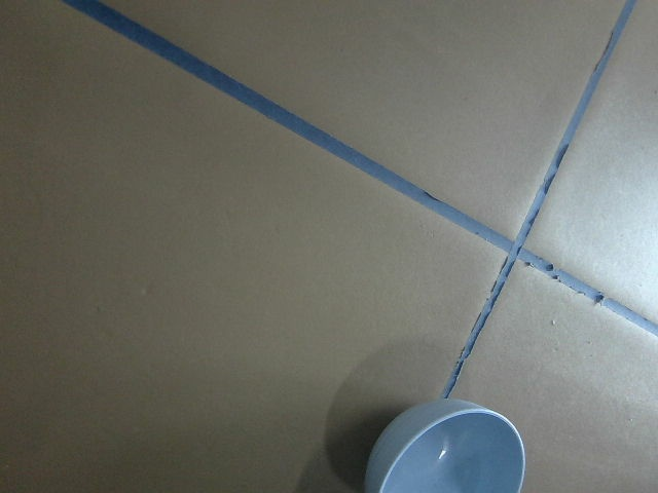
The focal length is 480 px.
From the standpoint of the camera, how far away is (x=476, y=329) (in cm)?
40.6

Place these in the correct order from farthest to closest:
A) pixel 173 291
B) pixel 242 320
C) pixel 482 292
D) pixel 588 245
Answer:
pixel 588 245 > pixel 482 292 > pixel 242 320 > pixel 173 291

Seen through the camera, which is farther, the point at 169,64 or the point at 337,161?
the point at 337,161

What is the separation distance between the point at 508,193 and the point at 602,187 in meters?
0.11

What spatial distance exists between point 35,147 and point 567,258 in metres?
0.42

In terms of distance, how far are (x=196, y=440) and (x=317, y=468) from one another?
0.10 m

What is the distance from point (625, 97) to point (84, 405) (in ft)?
1.60

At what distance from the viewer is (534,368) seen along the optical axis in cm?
44.2

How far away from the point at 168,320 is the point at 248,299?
5.3 cm

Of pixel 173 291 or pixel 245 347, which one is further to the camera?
pixel 245 347

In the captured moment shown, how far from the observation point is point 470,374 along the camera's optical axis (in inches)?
16.29

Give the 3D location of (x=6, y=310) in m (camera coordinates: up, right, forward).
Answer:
(-0.035, -0.183, 0.270)

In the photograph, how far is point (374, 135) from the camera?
0.34m

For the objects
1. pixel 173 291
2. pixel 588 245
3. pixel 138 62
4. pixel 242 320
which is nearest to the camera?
pixel 138 62

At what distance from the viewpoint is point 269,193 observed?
315 mm

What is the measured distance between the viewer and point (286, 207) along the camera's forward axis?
0.32 m

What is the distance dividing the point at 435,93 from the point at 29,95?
25.6 cm

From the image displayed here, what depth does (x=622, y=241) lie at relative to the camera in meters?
0.45

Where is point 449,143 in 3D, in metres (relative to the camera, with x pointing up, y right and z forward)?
(0.080, 0.090, 0.359)

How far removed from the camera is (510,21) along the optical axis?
0.36 metres

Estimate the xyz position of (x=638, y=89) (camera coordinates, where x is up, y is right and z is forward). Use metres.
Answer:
(0.142, 0.275, 0.422)

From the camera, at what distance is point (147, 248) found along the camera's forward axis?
0.960 ft

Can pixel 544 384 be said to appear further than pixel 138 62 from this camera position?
Yes
